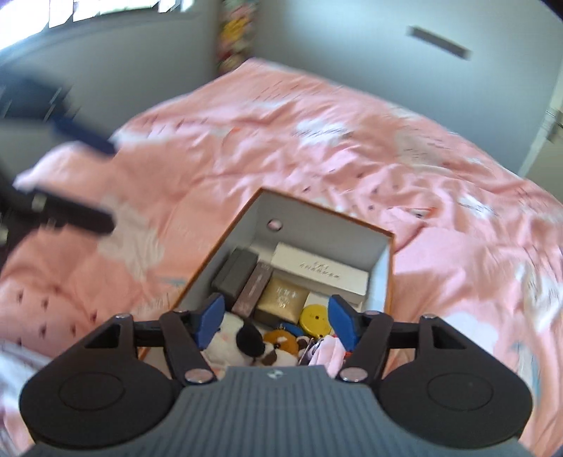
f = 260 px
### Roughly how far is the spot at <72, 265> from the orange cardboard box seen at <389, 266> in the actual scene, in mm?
452 mm

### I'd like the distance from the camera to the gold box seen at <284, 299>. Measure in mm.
348 mm

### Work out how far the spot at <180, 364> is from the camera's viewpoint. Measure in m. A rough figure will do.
0.06 m

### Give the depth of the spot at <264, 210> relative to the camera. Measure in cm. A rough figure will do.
43 cm

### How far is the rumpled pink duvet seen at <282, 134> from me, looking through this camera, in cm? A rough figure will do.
71 cm

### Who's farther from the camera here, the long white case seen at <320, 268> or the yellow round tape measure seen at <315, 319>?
the long white case

